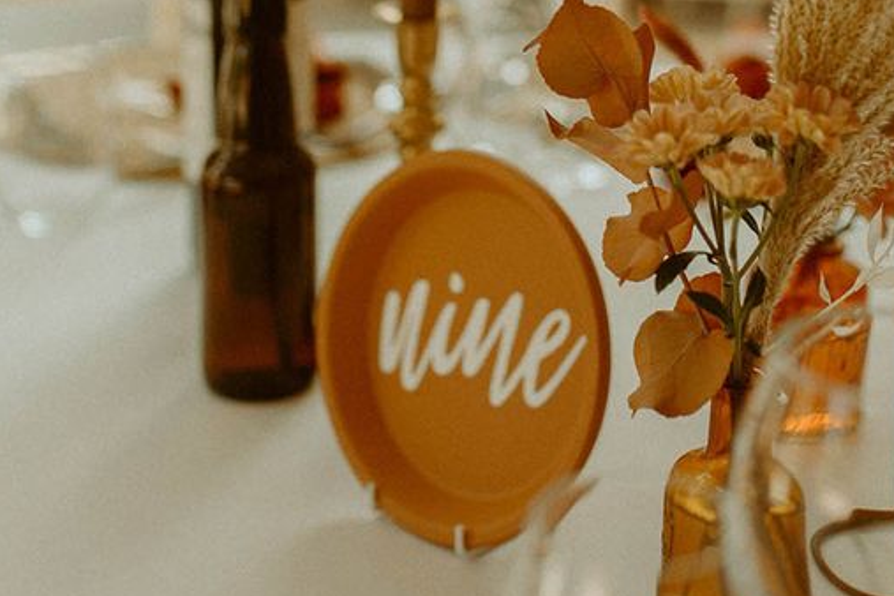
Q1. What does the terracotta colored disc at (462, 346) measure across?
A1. 0.20 m

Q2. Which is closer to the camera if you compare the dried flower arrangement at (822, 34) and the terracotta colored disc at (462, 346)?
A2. the dried flower arrangement

